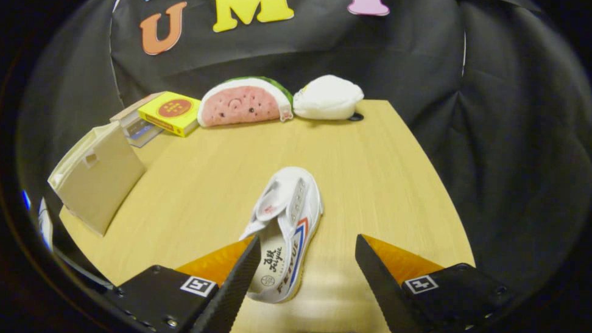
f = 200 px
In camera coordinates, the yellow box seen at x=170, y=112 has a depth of 22.5 inches.
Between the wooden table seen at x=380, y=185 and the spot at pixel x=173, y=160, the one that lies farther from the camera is the spot at pixel x=173, y=160.
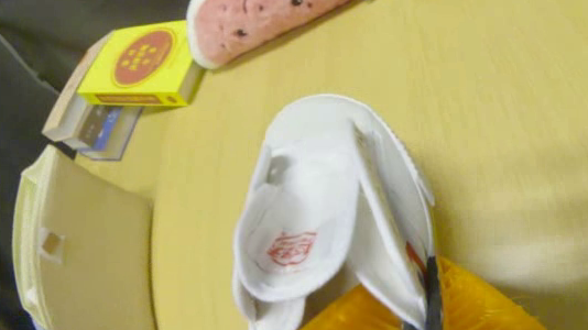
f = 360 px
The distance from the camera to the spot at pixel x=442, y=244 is 9.4 inches.
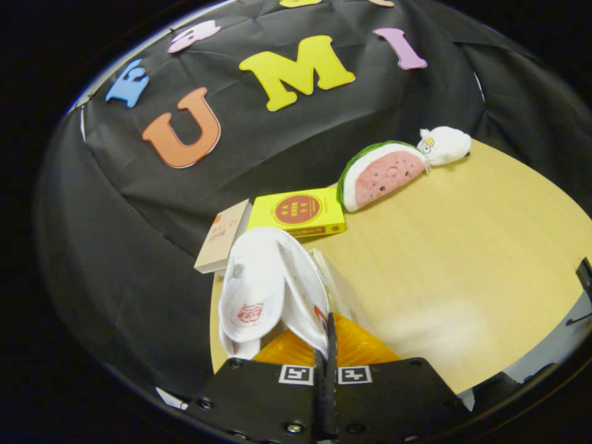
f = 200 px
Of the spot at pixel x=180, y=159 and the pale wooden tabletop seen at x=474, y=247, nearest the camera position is the pale wooden tabletop seen at x=474, y=247.
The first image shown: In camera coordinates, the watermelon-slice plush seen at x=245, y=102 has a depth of 20.3 inches.
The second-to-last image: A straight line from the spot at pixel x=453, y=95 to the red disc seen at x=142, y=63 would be 21.0 inches long.
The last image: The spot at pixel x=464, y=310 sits 8.7 inches from the camera.
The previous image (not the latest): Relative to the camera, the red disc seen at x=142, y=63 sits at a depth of 22.8 inches.
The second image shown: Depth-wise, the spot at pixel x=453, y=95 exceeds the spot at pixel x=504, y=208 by 2.8 inches.
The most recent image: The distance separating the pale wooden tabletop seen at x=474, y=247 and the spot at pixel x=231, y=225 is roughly 27.0 inches.
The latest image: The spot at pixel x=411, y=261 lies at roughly 14.3 inches from the camera.
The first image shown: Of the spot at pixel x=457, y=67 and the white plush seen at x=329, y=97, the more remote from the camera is the spot at pixel x=457, y=67.
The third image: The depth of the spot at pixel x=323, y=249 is 20.6 inches.
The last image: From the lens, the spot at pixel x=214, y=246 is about 23.8 inches away.
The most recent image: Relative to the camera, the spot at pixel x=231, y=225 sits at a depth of 25.1 inches.
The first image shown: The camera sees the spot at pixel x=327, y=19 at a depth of 21.2 inches.
